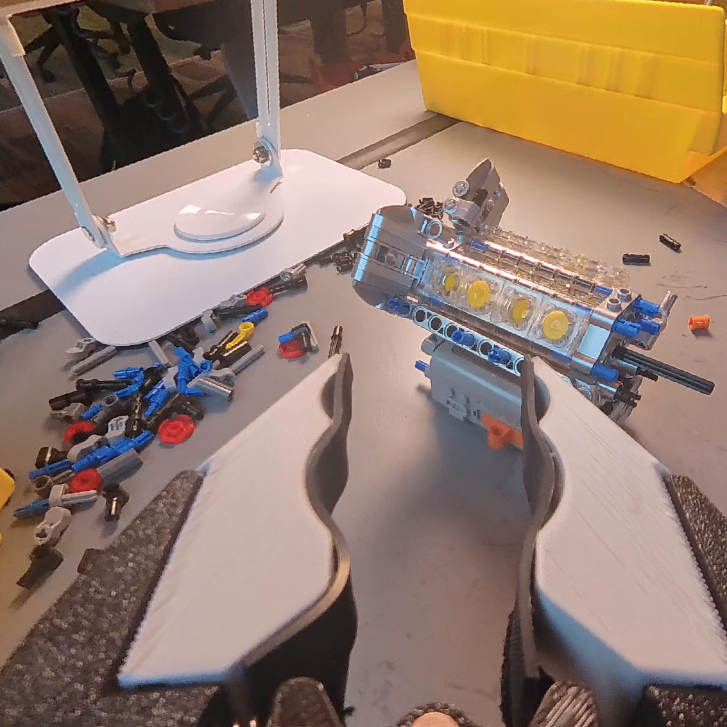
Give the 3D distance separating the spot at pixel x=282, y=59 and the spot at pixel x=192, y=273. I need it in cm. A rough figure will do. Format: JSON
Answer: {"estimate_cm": 274}
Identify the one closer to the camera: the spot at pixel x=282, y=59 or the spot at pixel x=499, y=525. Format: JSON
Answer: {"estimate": "spot at pixel x=499, y=525"}
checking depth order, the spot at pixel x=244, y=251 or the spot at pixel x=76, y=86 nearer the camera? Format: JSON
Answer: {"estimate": "spot at pixel x=244, y=251"}
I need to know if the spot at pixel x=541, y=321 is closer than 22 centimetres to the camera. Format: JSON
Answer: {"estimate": true}
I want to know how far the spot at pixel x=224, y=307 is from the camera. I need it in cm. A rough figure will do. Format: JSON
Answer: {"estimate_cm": 32}
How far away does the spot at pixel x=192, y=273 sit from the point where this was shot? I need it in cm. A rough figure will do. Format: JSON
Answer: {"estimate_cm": 35}
